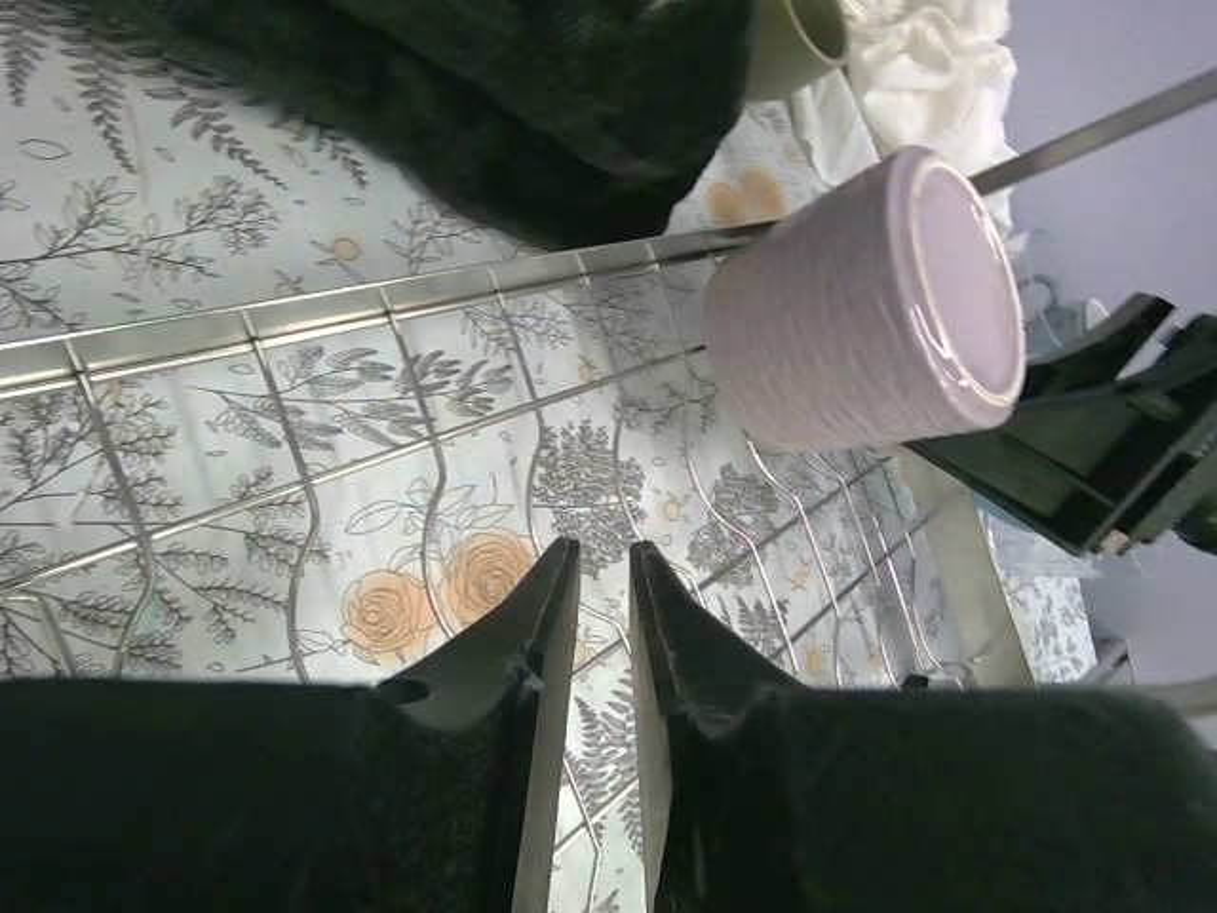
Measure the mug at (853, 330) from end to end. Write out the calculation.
Actual span ≈ 11.9 cm
Edge pixels: (721, 389), (1008, 262)
Apparent span = √((1008 − 721)² + (389 − 262)²) = 314 px
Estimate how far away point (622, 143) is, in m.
0.253
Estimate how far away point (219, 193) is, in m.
0.227
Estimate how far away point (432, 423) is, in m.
0.261
